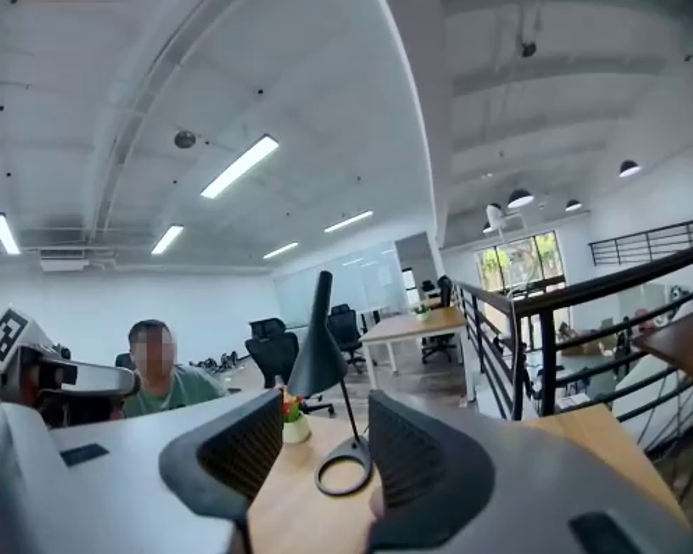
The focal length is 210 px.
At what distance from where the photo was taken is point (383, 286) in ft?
18.10

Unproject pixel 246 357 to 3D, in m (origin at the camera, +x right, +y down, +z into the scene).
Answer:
(-2.744, 2.233, 5.147)

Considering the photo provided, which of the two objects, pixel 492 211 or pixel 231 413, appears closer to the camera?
pixel 231 413

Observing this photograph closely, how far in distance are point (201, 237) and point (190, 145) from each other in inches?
165.39

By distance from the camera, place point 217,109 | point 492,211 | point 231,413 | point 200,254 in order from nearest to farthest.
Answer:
1. point 231,413
2. point 492,211
3. point 217,109
4. point 200,254

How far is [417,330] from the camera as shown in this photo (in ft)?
6.00

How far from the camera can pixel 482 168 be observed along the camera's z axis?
4.11m

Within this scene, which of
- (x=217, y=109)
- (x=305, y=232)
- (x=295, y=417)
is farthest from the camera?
(x=305, y=232)

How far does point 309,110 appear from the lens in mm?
2401

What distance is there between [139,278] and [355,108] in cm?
542.2

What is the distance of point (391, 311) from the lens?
5.41m

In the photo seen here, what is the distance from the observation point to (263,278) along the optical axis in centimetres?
656.9

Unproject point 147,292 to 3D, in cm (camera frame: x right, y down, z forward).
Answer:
(-447.2, 28.2, 355.5)

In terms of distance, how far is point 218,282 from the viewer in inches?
206.90

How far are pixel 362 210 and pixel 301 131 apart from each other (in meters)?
2.89

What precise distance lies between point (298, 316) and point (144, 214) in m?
4.66

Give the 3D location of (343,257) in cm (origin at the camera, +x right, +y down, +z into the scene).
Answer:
(-9.4, -55.1, 586.9)

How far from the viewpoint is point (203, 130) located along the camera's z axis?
2062mm

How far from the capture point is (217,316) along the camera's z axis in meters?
4.89

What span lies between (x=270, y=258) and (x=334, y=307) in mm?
3595

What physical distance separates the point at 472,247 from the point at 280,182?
5.15m

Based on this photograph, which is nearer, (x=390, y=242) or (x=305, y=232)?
(x=390, y=242)

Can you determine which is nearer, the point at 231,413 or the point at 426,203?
the point at 231,413
